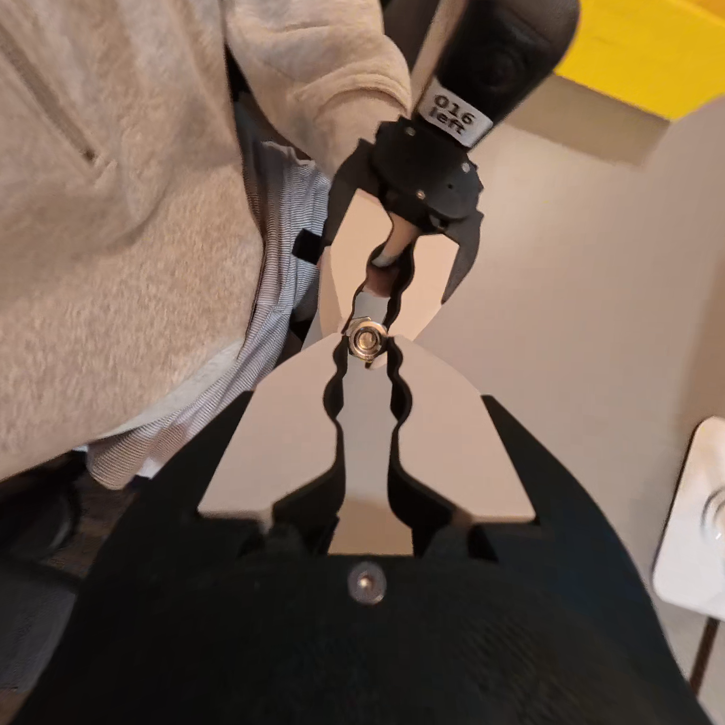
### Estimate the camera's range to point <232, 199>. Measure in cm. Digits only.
30

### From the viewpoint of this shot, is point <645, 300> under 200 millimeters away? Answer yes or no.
No.

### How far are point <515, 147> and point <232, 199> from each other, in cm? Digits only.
31

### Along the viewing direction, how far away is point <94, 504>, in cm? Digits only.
97

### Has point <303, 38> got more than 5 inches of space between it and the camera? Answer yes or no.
Yes.

